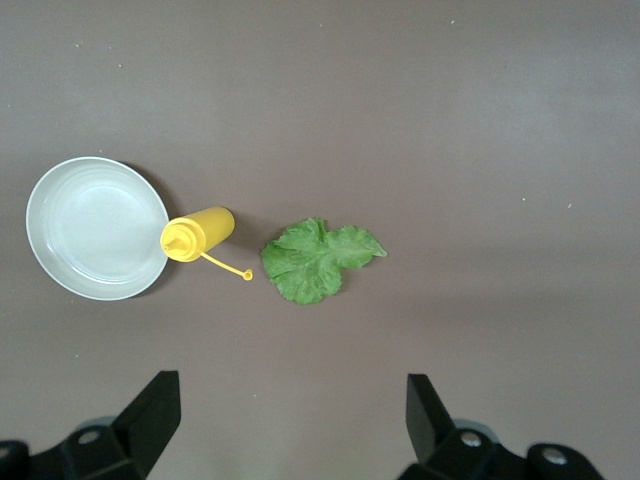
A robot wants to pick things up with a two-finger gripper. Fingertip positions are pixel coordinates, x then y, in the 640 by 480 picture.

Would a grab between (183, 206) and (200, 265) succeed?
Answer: Yes

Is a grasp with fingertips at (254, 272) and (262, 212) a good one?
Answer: No

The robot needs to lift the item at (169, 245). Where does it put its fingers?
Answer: [[176, 269], [211, 206]]

